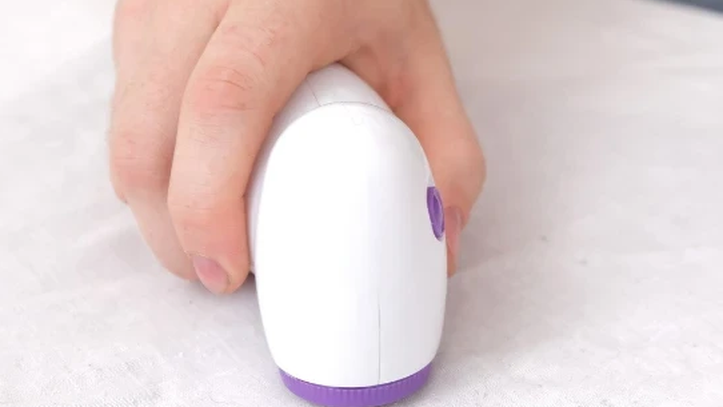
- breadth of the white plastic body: 2.4 inches
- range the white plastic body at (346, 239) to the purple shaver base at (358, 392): 2.0 inches
